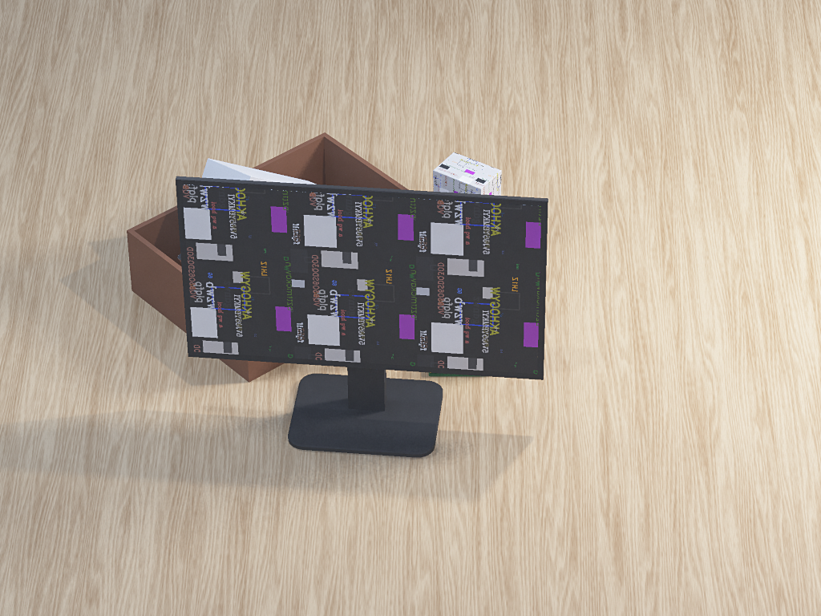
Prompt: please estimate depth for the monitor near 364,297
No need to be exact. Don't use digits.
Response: four hundred thirty-one centimetres

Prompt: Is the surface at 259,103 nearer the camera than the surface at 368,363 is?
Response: no

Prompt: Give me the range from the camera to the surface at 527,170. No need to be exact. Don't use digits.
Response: four hundred ninety-four centimetres

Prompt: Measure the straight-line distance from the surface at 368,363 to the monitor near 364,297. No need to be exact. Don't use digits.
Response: thirteen centimetres

